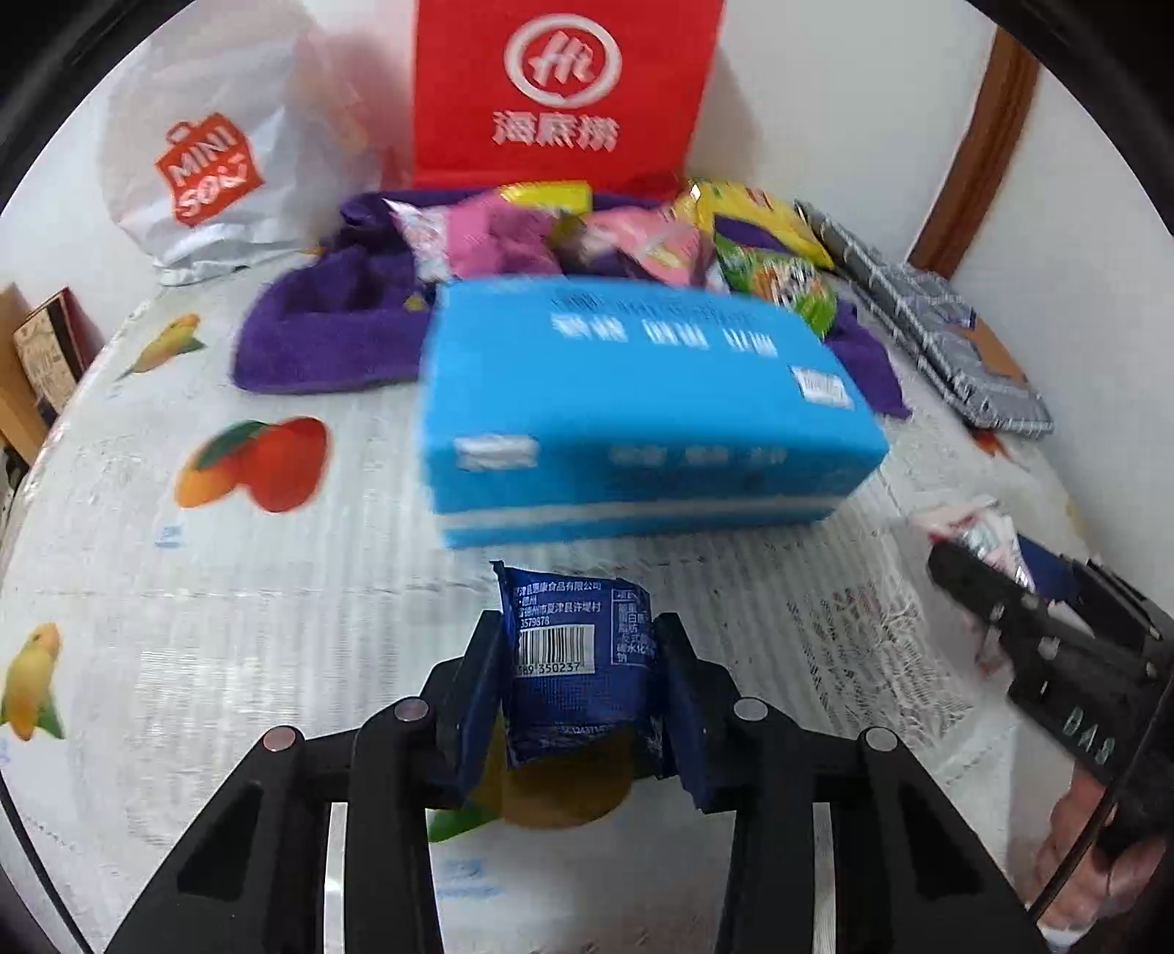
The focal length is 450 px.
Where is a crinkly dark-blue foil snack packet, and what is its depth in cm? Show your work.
Pixel: (585, 671)
Edge pixels: (511, 668), (656, 658)
Size in pixels = √((656 - 511)² + (668 - 658)²) = 145 px
True size ≈ 3.4 cm
Depth = focal length × true size / size in pixels = 450 × 3.4 / 145 = 10.6 cm
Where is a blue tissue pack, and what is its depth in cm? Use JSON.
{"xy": [585, 405], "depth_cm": 11.2}
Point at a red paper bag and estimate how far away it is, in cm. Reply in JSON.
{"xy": [593, 127], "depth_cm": 25.6}
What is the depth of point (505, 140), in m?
0.261
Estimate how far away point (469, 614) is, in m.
0.135
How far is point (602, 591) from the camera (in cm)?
10.8
